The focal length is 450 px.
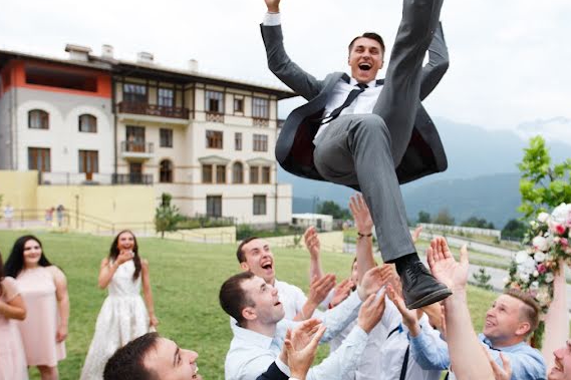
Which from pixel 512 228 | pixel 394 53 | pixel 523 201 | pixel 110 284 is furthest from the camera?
pixel 512 228

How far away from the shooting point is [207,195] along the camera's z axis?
98.5ft

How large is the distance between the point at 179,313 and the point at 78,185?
716 inches

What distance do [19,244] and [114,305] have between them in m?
1.16

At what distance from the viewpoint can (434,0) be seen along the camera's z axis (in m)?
1.48

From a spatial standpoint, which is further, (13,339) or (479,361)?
(13,339)

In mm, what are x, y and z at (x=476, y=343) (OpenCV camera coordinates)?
(753, 604, 1722)

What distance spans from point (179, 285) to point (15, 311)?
665 cm

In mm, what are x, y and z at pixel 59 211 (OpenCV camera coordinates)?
(-11178, 1037, 22946)

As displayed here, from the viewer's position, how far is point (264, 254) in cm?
370

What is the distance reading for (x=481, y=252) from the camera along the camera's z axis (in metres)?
23.7

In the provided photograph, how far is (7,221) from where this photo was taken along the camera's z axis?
2160 cm

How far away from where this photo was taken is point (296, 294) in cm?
391

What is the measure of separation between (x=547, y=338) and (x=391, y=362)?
1854mm

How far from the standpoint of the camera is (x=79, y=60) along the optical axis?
2677 centimetres

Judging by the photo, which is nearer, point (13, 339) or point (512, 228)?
point (13, 339)

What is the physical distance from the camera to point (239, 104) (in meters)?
31.9

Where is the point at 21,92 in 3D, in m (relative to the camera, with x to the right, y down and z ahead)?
(-14.30, -5.31, 25.14)

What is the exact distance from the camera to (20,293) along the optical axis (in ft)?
13.9

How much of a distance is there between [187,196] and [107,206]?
6.09 meters

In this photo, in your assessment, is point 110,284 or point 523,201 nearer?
point 110,284

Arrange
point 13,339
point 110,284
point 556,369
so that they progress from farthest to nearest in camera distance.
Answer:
1. point 110,284
2. point 13,339
3. point 556,369

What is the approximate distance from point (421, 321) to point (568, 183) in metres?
4.33
